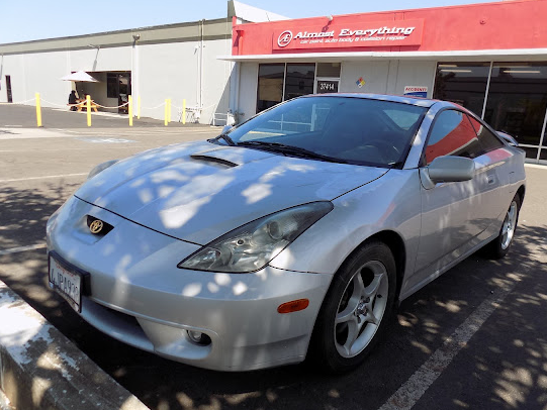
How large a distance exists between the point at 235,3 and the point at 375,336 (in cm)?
2078

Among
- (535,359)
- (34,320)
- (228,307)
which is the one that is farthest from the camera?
(535,359)

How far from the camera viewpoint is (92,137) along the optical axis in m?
13.2

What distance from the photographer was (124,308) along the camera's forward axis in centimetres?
198

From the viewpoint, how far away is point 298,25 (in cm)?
1787

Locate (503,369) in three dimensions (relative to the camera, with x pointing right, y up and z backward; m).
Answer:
(1.35, -0.97, -2.60)

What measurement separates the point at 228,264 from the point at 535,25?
548 inches

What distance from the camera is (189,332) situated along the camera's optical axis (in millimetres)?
1962

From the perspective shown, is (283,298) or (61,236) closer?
(283,298)

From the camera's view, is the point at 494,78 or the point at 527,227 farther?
the point at 494,78

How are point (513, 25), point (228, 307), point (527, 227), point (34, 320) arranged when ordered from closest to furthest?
point (228, 307) < point (34, 320) < point (527, 227) < point (513, 25)

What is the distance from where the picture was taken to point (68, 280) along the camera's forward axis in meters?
2.19

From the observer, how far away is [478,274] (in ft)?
13.5

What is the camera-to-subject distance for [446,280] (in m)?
3.90

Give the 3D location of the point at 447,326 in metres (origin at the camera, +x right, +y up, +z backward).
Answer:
(1.21, -0.84, -3.07)

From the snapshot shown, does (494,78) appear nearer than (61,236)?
No

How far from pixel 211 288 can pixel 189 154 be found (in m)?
1.44

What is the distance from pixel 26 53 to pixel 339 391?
145ft

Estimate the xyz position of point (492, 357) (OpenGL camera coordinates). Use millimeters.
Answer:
(1344, -938, -2707)

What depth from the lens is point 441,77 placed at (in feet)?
49.0

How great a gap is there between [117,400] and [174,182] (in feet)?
3.92

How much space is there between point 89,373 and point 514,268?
399cm

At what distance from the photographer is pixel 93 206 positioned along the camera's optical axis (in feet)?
8.02
